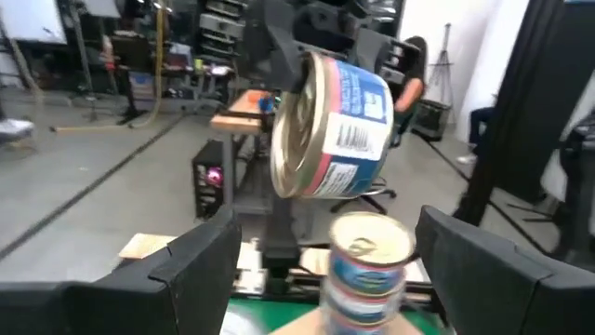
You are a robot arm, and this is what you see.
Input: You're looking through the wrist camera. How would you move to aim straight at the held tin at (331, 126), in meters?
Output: right 0.005 m, then up 0.024 m
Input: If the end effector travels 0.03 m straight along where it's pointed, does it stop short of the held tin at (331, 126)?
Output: yes
